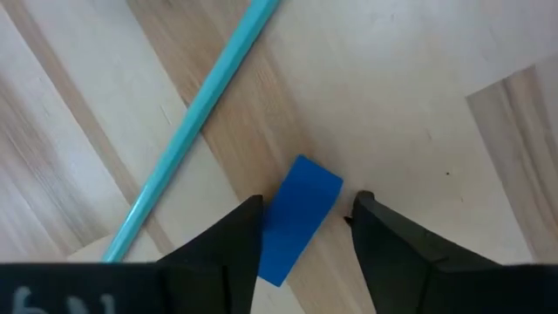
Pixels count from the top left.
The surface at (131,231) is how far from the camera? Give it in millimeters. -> 104
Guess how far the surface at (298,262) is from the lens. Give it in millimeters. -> 104
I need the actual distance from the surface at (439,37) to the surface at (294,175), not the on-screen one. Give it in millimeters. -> 60
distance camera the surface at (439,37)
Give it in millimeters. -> 81
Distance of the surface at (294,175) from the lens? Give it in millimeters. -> 92
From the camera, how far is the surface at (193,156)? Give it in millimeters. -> 96
